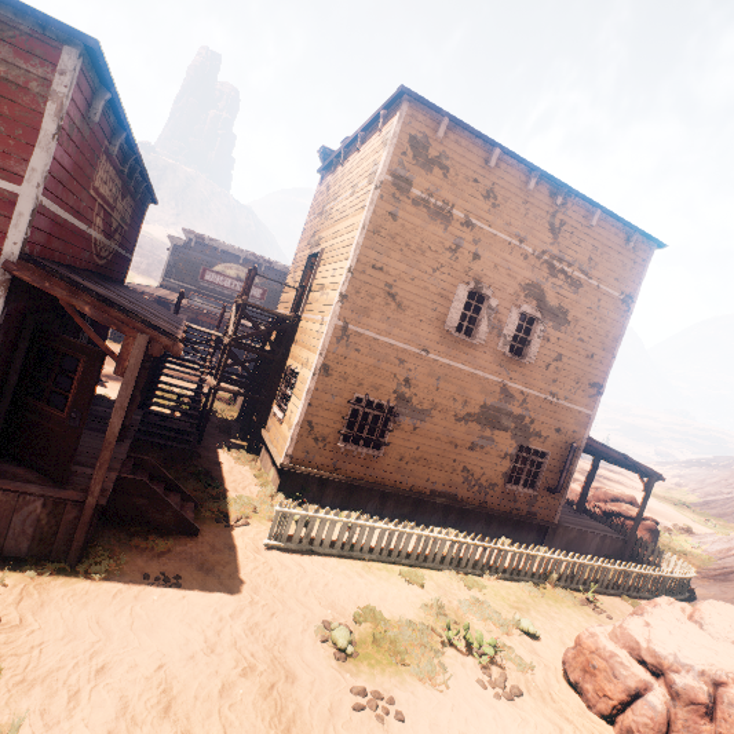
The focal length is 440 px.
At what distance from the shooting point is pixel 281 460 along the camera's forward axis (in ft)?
38.4

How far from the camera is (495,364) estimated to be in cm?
1369

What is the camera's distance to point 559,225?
544 inches

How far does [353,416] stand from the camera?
18301 mm

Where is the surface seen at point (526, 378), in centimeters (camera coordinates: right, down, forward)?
(504, 33, 1424)

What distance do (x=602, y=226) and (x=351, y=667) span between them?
559 inches

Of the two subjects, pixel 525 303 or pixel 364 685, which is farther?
pixel 525 303

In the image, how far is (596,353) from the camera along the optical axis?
15156mm

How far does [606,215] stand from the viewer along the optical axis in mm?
14383

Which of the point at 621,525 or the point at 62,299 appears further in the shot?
the point at 621,525

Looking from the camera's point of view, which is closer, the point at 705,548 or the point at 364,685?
the point at 364,685

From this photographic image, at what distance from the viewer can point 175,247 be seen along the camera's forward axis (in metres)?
31.5

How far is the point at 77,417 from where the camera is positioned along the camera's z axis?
260 inches

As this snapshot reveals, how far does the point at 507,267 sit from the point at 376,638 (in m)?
10.4

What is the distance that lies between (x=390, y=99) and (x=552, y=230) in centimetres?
618

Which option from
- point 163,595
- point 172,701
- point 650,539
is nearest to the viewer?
point 172,701

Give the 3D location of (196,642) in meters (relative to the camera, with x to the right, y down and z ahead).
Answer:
(-2.29, 3.68, 5.82)

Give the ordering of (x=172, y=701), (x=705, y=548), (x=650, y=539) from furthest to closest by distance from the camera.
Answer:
(x=705, y=548)
(x=650, y=539)
(x=172, y=701)

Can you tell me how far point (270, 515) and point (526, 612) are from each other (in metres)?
6.28

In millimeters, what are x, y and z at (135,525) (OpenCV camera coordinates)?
(-4337, 2952, 8065)

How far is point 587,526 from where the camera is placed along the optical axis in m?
17.0

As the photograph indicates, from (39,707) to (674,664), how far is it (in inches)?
344

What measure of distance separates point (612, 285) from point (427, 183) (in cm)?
746
